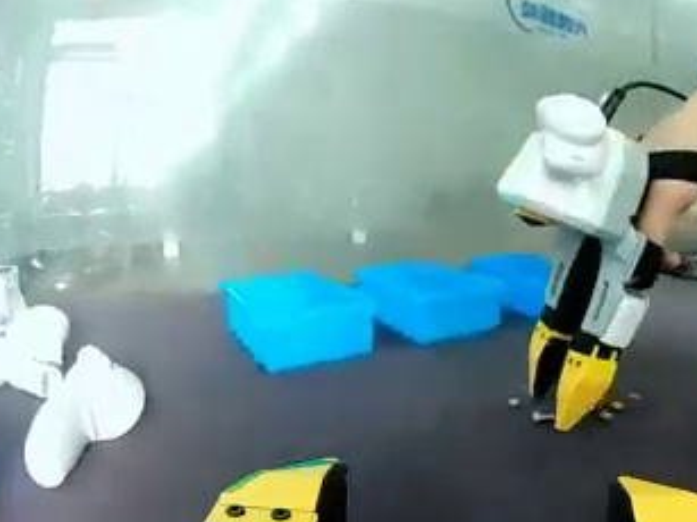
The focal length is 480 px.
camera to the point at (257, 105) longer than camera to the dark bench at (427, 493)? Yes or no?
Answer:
yes
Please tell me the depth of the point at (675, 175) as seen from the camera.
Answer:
23.7 centimetres
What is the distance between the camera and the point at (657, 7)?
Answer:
98.6 centimetres
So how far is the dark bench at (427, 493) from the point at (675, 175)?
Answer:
23.7 centimetres
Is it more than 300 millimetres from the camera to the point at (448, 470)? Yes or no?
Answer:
no
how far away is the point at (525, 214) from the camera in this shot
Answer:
27.1 centimetres
